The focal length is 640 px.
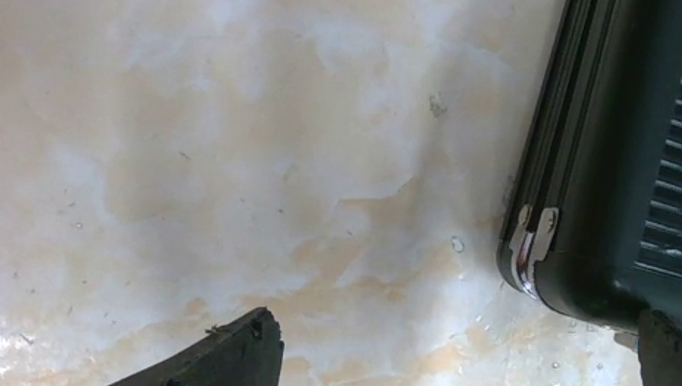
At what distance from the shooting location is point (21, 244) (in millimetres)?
209

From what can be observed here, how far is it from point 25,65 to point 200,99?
1.94 inches

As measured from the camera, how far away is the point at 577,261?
0.14 meters

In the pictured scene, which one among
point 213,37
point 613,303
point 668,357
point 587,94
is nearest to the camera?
point 668,357

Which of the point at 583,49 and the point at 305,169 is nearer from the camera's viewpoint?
the point at 583,49

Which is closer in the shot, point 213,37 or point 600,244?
point 600,244

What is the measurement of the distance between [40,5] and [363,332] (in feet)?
0.45

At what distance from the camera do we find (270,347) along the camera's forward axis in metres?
0.14

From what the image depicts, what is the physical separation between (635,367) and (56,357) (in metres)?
0.20

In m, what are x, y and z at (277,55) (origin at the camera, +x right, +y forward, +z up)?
(-0.019, 0.210, 0.043)

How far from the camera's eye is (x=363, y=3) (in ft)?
0.69

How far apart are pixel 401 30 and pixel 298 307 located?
9.7 cm

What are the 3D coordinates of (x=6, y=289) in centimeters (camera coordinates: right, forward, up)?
(-9.9, 20.9, -3.0)

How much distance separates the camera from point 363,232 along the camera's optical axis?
0.695ft

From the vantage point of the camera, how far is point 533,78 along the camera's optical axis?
213 mm

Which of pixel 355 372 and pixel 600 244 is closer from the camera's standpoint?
pixel 600 244

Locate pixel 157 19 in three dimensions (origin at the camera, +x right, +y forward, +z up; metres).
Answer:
(-0.054, 0.209, 0.052)

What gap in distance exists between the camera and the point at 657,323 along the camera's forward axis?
0.12 m

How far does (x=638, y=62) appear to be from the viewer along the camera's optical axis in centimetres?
14.3

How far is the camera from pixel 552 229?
0.508ft

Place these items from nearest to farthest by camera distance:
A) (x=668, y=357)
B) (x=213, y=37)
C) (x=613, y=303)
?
(x=668, y=357) → (x=613, y=303) → (x=213, y=37)

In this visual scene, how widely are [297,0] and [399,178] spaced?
6.4cm

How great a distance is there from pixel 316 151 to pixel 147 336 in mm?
79
